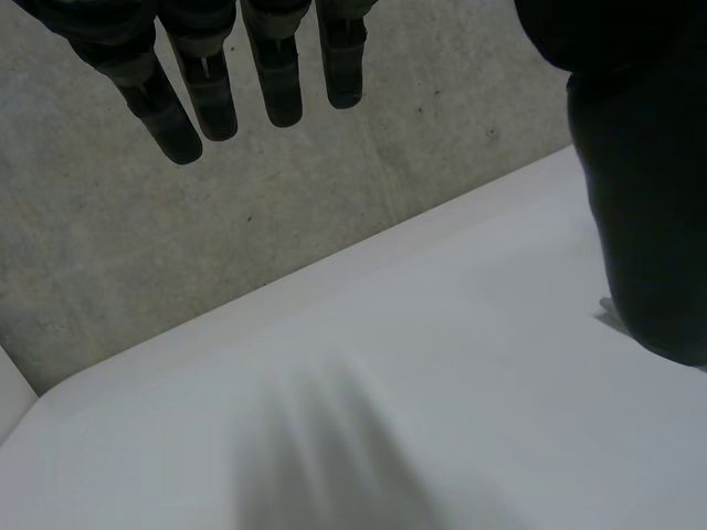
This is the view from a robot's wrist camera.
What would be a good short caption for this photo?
A black robotic hand hovers over a white table above a concrete floor.

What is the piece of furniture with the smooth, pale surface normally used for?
It is used for holding things up at a handy height while people work or eat.

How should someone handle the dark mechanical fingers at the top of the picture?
Handle them gently, without forcing or twisting the joints, and keep your own fingers clear while they move.

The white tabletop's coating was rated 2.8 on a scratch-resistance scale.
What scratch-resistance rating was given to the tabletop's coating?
A rating of 2.8

What is the depth value of the point at (583, 239) (centimetres)? Digits only.
39.0

